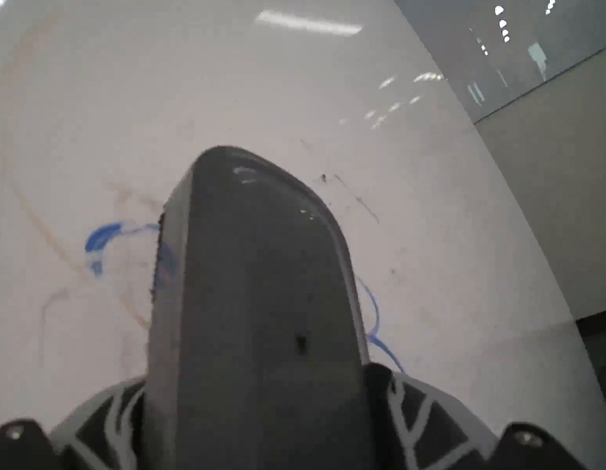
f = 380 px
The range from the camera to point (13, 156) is 9.6 cm.
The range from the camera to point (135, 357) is 9.8 cm.
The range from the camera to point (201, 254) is 7.8 cm.
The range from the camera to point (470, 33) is 169.3 cm.
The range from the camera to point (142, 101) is 14.2 cm.
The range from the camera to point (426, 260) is 27.5 cm.
